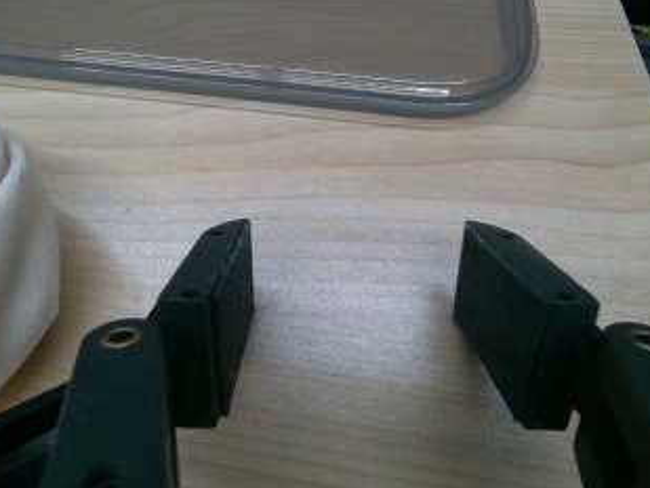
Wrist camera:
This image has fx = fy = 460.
Looking at this photo, what's the depth of point 640,85? (Unit: cm) Just the number.
Answer:
14.6
Range to point 428,413? (Unit: cm) Just the number.
Answer:
9.7
Determine whether point 297,276 is positioned at a distance of less than 5 centimeters from the camera.
Answer:
No.
Would point 503,34 be more than 30 centimeters from the camera in this shot?
Answer:
No.
